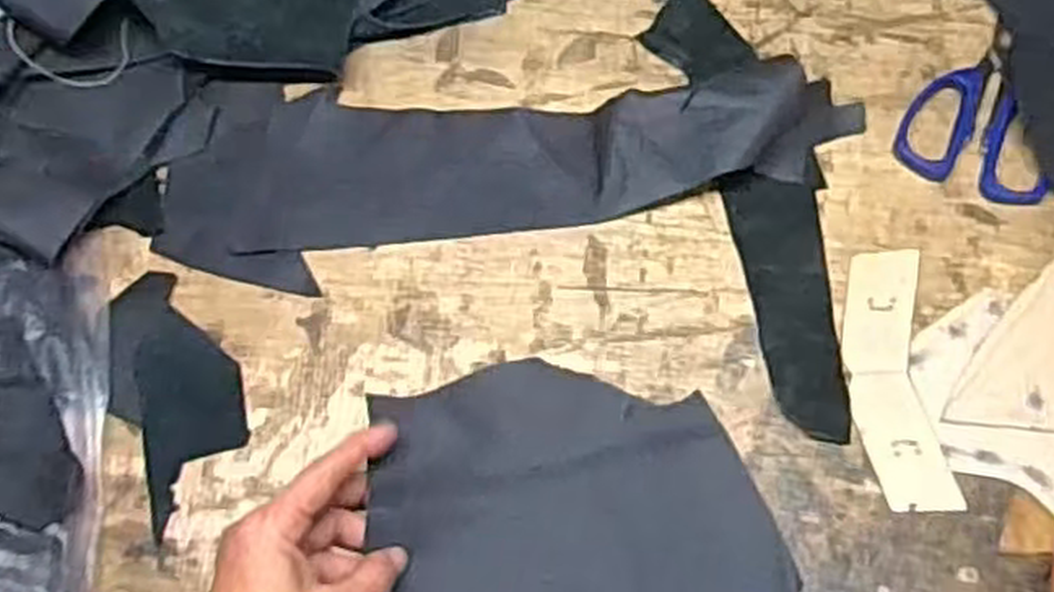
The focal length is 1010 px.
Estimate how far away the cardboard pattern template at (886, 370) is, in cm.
52.3
